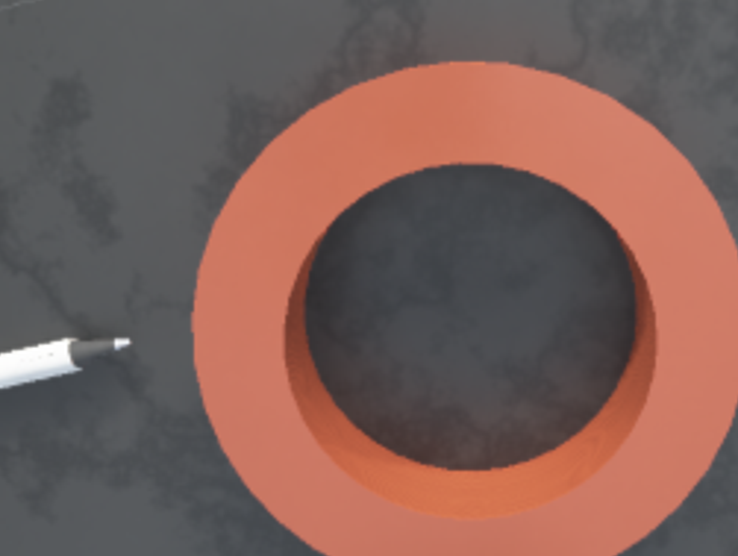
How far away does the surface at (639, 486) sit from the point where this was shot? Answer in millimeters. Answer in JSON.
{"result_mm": 188}
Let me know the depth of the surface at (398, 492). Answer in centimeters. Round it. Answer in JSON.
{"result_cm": 20}
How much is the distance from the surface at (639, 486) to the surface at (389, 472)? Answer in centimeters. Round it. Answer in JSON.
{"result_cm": 6}
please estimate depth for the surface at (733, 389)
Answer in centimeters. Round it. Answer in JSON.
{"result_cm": 18}
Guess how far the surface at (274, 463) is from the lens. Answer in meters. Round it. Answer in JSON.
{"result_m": 0.20}
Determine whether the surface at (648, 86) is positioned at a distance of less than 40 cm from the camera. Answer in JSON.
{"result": true}
